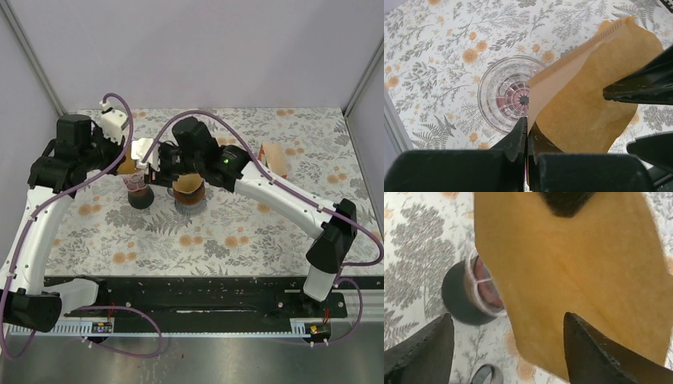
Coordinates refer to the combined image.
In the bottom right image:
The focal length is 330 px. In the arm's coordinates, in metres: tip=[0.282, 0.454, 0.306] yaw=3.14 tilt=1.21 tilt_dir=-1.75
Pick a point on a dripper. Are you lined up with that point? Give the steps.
Dripper: at (482, 289)
Spot straight below the gripper: (412, 359)
Offset right in the image ~ 0.041 m
Offset up in the image ~ 0.059 m
Image right, in the arm's axes = (cos(yaw), sin(yaw)) = (cos(3.14), sin(3.14)) = (-1.000, 0.002)
Image up, in the arm's axes = (-sin(yaw), cos(yaw)) = (-0.002, -1.000)
Move = offset right * image right + offset up * image up = 0.041 * (-1.000, 0.002) + 0.059 * (-0.002, -1.000) = (-0.041, -0.059) m
Goal = tip + move = (0.282, 0.454) + (-0.041, -0.059) = (0.241, 0.395) m
Length of the move = sqrt((-0.041)**2 + (-0.059)**2) = 0.072 m
Lined up (within 0.02 m)? 0.072 >= 0.02, so no
